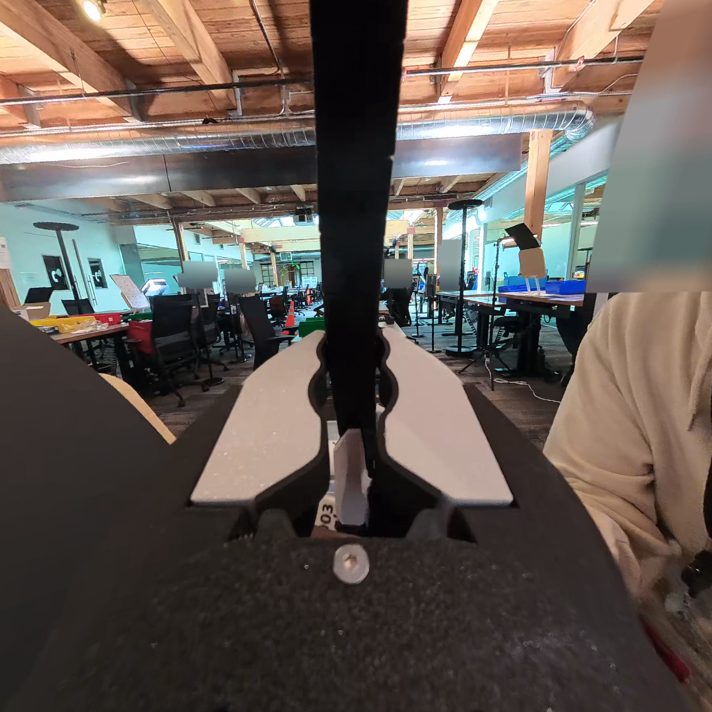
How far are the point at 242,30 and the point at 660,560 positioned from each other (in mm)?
4448

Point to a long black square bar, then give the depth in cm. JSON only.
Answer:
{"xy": [354, 192], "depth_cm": 8.2}

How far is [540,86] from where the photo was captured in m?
3.55

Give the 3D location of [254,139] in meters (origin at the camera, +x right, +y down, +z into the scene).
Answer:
(-1.172, -2.487, 3.439)

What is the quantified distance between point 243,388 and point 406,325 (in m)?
4.56

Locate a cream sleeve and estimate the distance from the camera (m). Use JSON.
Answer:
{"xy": [635, 424], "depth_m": 0.356}

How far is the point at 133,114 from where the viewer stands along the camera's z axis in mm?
3503

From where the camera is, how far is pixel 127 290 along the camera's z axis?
11.962 ft

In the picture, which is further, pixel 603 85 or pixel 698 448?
pixel 603 85

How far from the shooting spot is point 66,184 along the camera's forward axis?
4.05 m

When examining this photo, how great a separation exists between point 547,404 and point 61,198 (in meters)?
6.39

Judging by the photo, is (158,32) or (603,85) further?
(603,85)

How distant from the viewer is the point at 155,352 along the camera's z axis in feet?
8.66

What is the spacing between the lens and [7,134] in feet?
11.14

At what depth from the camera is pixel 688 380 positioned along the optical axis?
302 millimetres

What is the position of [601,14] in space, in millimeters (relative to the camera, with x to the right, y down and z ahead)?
(2199, -3060, 2677)

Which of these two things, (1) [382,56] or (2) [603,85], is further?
(2) [603,85]

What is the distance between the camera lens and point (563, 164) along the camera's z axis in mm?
4959

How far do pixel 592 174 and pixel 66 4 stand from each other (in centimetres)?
628.5
